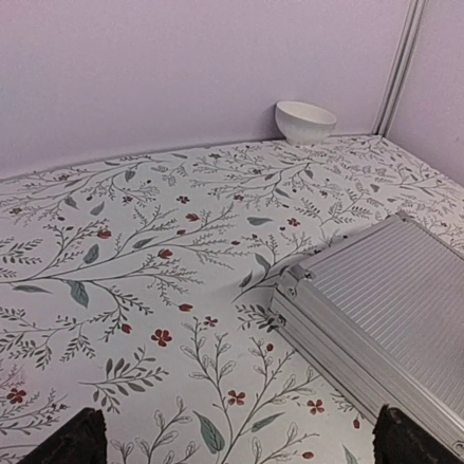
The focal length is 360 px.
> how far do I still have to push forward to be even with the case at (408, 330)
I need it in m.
Around 0.136 m forward.
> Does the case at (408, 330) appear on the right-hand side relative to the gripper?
yep
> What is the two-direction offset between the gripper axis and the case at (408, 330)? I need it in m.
It's 0.127 m right and 0.075 m down.
